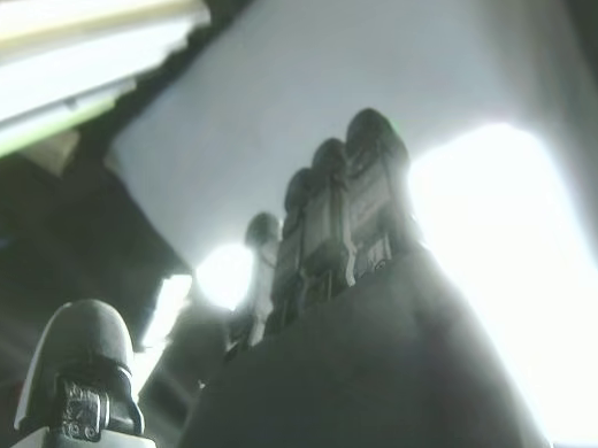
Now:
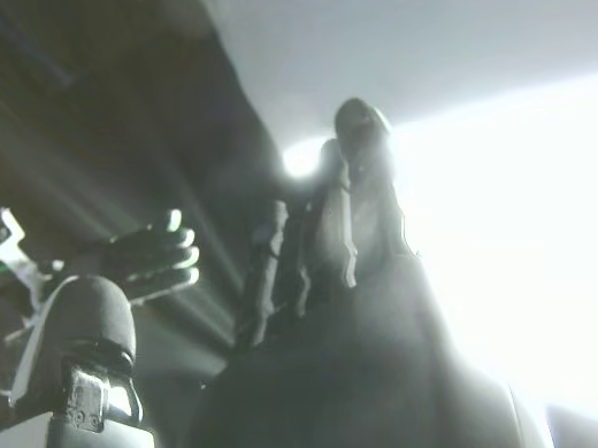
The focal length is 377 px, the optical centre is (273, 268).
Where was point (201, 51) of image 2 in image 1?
[115, 206]
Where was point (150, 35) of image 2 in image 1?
[70, 200]
